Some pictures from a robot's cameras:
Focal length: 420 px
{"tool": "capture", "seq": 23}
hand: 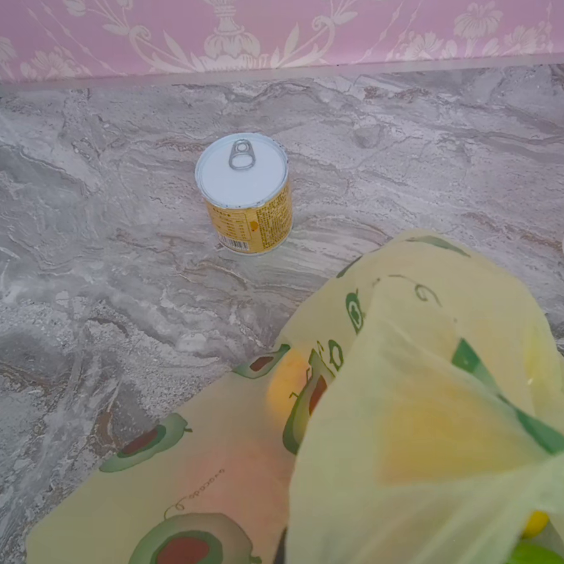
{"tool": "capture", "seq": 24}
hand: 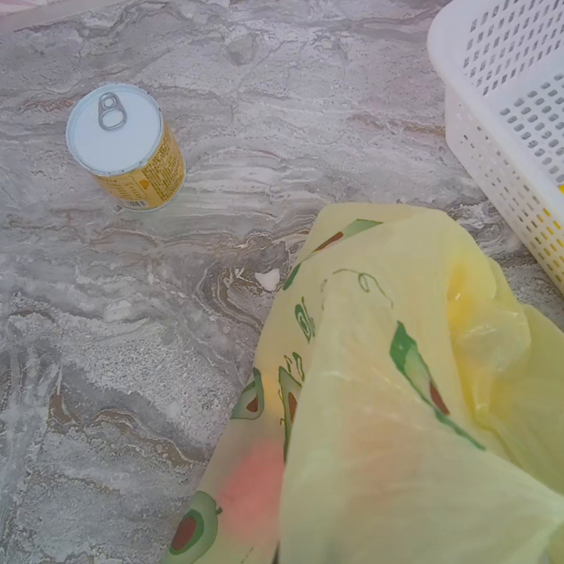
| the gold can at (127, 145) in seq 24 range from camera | 324 mm |
